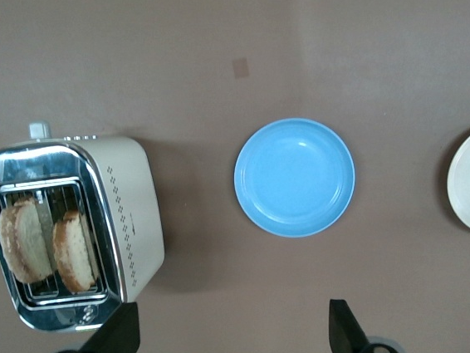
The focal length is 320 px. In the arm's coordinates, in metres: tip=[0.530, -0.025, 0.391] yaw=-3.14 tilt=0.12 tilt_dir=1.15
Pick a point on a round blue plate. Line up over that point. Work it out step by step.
Round blue plate: pixel (296, 172)
Where the gripper would land: (262, 177)
Error right in the image ≈ 0.057 m
Error up in the image ≈ 0.007 m
Image right, in the arm's axes = (cos(yaw), sin(yaw)) = (cos(-3.14), sin(-3.14)) = (-1.000, -0.002)
Image up, in the arm's axes = (-sin(yaw), cos(yaw)) = (0.002, -1.000)
Move = error right * image right + error up * image up = 0.057 * (-1.000, -0.002) + 0.007 * (0.002, -1.000) = (-0.057, -0.007) m
New position = tip + move = (0.530, -0.025) + (-0.057, -0.007) = (0.473, -0.032) m
Distance to move = sqrt((-0.057)^2 + (-0.007)^2) = 0.057 m
Lined up to begin with (within 0.02 m)? 0.057 >= 0.02, so no
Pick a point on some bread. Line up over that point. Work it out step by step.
Bread: pixel (70, 249)
Where the gripper would land: (262, 177)
Error right in the image ≈ -0.216 m
Error up in the image ≈ -0.049 m
Image right, in the arm's axes = (cos(yaw), sin(yaw)) = (cos(-3.14), sin(-3.14)) = (-1.000, -0.002)
Image up, in the arm's axes = (-sin(yaw), cos(yaw)) = (0.002, -1.000)
Move = error right * image right + error up * image up = -0.216 * (-1.000, -0.002) + (-0.049) * (0.002, -1.000) = (0.216, 0.049) m
New position = tip + move = (0.530, -0.025) + (0.216, 0.049) = (0.746, 0.024) m
Distance to move = sqrt(0.216^2 + 0.049^2) = 0.221 m
Lined up to begin with (within 0.02 m)? 0.221 >= 0.02, so no
